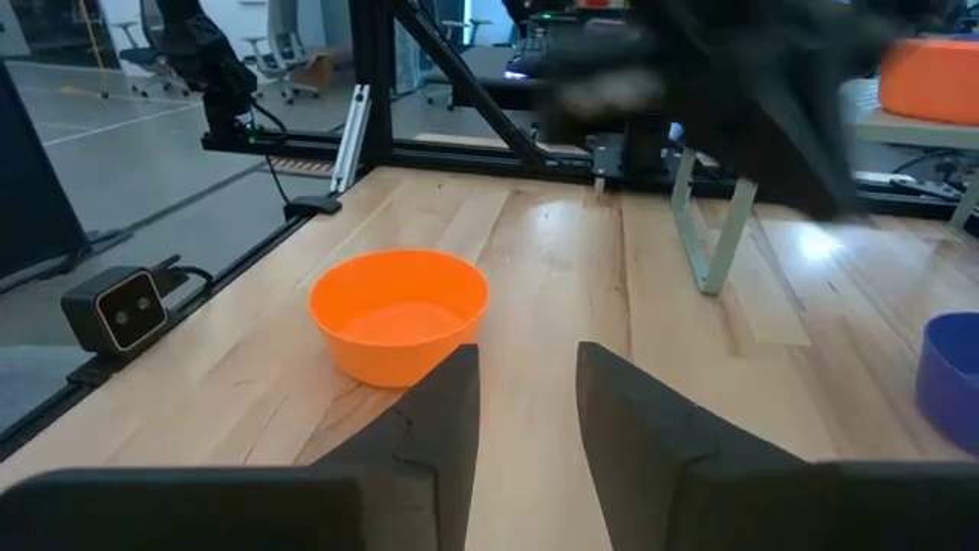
[request] How far to the side of the end effector does the orange bowl at pixel (400, 300) lie?
[1] right 7.8 cm
[2] left 7.8 cm
[reply] 2
[request] Where does the dark blue mini bowl at pixel (946, 389) sit laterally compared with the fingertips?
[1] left 25.9 cm
[2] right 25.9 cm
[reply] 2
[request] What's the approach distance from the fingertips to the orange bowl at pixel (400, 300)?
[1] 55.2 cm
[2] 26.4 cm
[reply] 2
[request] Distance from the jaw tips to the dark blue mini bowl at pixel (946, 389) along the approach axis?
[1] 24.5 cm
[2] 9.6 cm
[3] 15.4 cm
[reply] 3
